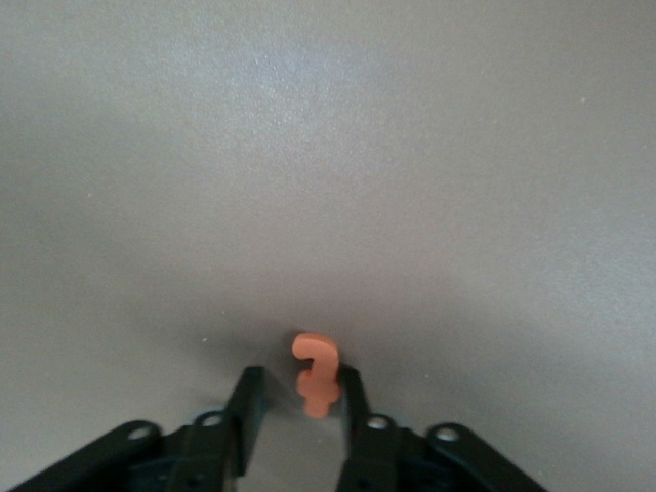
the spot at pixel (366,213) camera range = 15.2 centimetres
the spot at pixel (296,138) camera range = 15.1 centimetres
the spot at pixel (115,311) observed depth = 15.7 centimetres
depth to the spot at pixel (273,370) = 15.7 centimetres
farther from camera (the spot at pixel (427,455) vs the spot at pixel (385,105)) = the spot at pixel (385,105)
